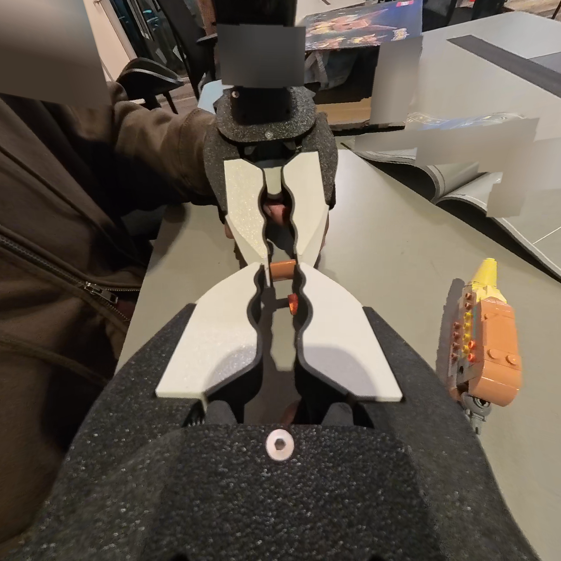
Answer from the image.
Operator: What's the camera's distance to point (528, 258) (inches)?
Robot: 8.0 inches
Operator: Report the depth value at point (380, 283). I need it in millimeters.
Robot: 213 millimeters
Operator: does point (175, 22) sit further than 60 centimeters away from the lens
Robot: yes
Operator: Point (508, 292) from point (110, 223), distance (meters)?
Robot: 0.403 meters
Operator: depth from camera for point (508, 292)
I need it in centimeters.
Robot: 19.1 centimeters
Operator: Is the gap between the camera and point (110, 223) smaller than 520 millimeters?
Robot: yes
